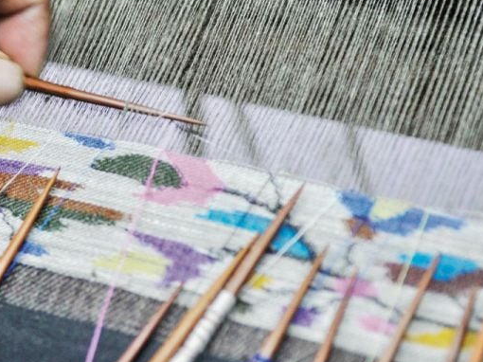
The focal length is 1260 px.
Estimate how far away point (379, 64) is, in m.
0.42
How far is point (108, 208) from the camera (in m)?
0.41
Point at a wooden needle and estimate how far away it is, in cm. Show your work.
Position in the image: (101, 99)
Endpoints: (24, 81), (204, 124)
Size in pixels = √((204 - 24)² + (124 - 81)²) = 185 px
True size ≈ 6.0 cm
Depth = focal length × true size / size in pixels = 1260 × 6.0 / 185 = 40.9 cm
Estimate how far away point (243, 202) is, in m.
0.40
